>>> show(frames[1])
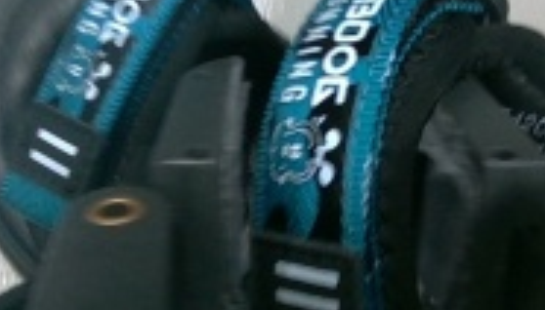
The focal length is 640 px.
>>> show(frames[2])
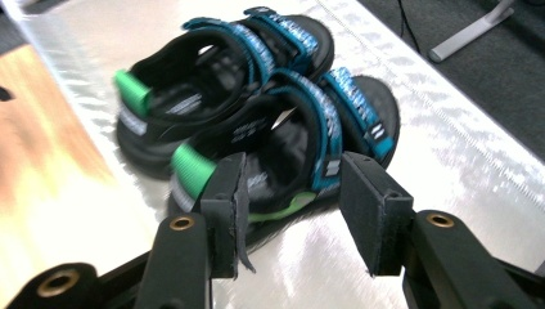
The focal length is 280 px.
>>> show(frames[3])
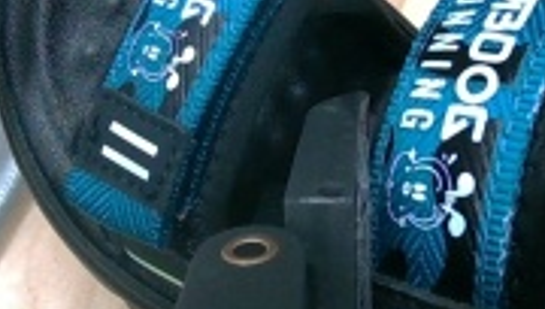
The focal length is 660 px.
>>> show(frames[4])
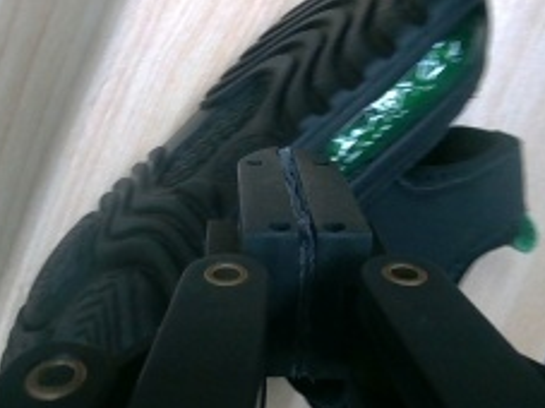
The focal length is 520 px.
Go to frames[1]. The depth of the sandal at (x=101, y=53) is 9.8 centimetres.
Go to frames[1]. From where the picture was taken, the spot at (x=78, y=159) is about 9.6 centimetres away.
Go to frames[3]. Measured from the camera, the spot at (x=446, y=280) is 8.5 centimetres away.
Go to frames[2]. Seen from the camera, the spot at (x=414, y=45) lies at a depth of 124.7 centimetres.
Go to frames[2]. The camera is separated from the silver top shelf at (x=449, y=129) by 22.8 centimetres.
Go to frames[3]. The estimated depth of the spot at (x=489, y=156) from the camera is 8.1 centimetres.
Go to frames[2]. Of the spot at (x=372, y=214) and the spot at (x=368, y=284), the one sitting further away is the spot at (x=368, y=284).
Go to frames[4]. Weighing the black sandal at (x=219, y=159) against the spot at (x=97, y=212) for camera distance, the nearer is the black sandal at (x=219, y=159).
